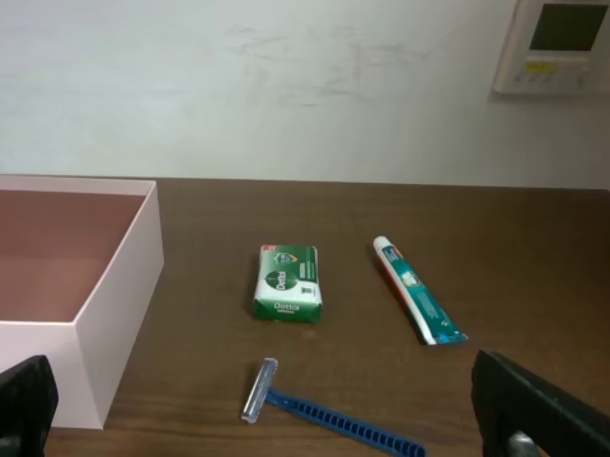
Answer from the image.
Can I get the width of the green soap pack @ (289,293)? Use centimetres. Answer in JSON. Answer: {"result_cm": 5.3}
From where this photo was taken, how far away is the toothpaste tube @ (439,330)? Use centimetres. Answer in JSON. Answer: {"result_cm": 33.6}
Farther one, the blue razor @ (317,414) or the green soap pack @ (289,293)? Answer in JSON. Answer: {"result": "green soap pack"}
